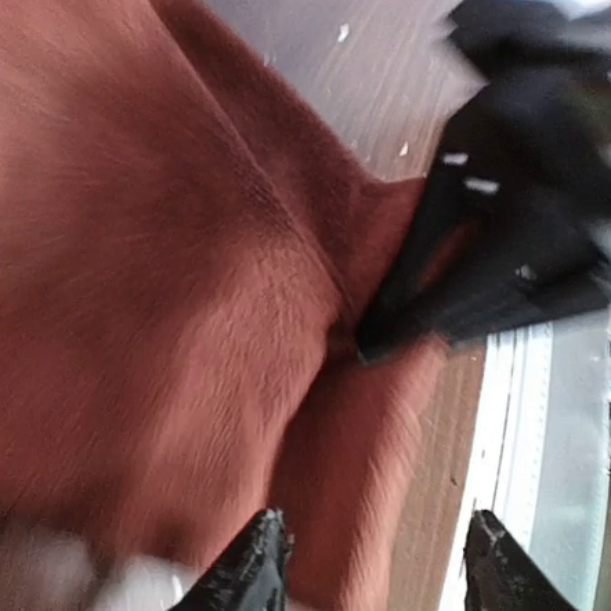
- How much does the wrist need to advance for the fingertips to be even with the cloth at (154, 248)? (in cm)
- Approx. 3.7 cm.
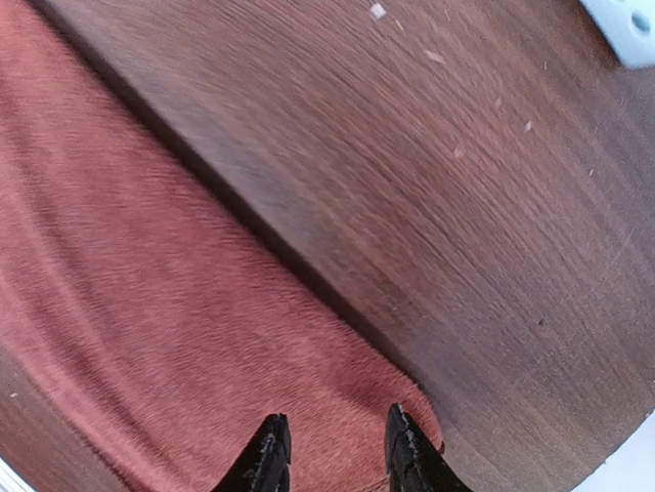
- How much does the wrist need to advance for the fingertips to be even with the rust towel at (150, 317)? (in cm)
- Approx. 3.4 cm.
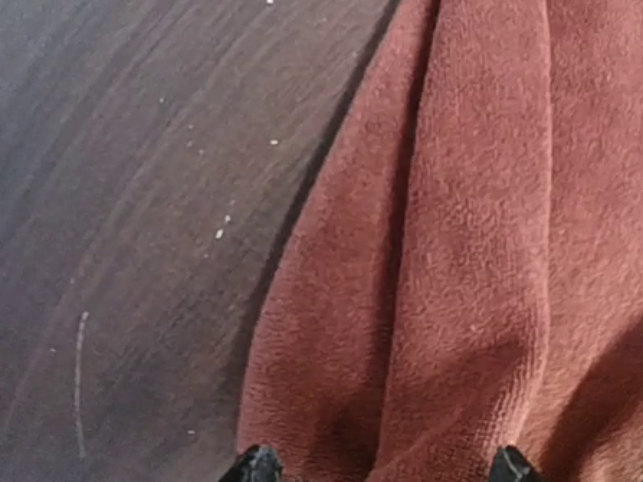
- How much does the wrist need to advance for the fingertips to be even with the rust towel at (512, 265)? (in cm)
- Approx. 4.7 cm.
